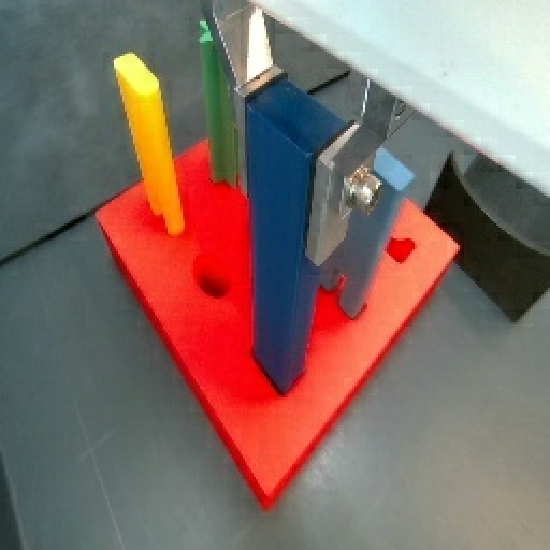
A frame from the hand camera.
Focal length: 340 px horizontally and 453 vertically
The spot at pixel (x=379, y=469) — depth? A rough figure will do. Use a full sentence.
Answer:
From the look of it, the spot at pixel (x=379, y=469) is 26 centimetres from the camera.
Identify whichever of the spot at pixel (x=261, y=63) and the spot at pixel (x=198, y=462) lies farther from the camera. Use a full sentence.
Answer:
For the spot at pixel (x=261, y=63) versus the spot at pixel (x=198, y=462), the deeper object is the spot at pixel (x=198, y=462).
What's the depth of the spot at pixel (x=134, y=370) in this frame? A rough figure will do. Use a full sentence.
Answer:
From the viewpoint of this photo, the spot at pixel (x=134, y=370) is 28 centimetres away.
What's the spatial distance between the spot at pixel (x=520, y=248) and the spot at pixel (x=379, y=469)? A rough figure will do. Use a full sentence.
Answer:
A straight line from the spot at pixel (x=520, y=248) to the spot at pixel (x=379, y=469) would be 19 centimetres long.
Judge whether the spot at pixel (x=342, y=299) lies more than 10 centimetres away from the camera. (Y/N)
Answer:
Y
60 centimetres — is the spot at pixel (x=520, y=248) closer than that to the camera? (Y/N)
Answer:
Y
